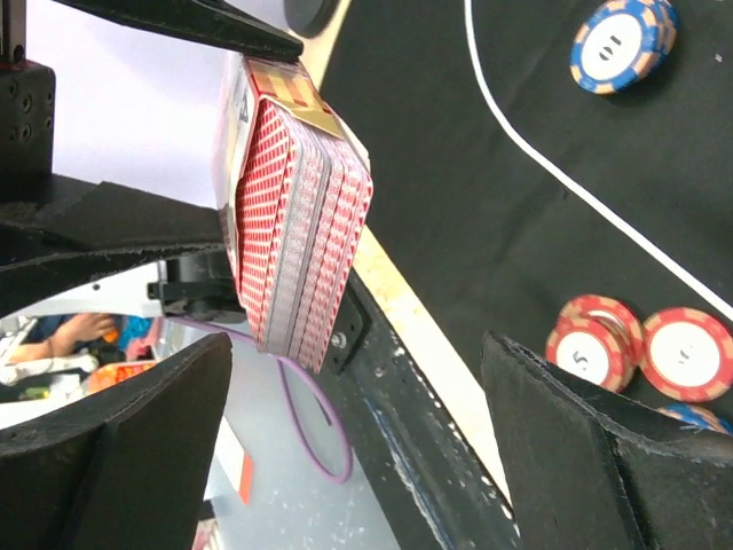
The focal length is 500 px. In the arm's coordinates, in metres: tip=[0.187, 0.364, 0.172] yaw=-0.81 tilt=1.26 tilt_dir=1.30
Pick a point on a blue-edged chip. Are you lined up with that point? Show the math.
Blue-edged chip: at (616, 50)
Where the gripper would land, going straight down: (616, 363)
Gap right in the picture ≈ 0.018 m
Gap up in the picture ≈ 0.139 m
Picture right, in the arm's axes = (cos(yaw), sin(yaw)) = (cos(-0.81), sin(-0.81)) = (0.689, -0.724)
Picture up, in the arm's axes = (-sin(yaw), cos(yaw)) = (0.724, 0.689)
Move = gap right × picture right + gap up × picture up = 0.018 × (0.689, -0.724) + 0.139 × (0.724, 0.689) = (0.113, 0.083) m
Target = tip + move = (0.187, 0.364) + (0.113, 0.083) = (0.300, 0.447) m
Length of the move = √(0.113² + 0.083²) = 0.140 m
Lined up (within 0.02 m)? 0.140 ≥ 0.02, so no
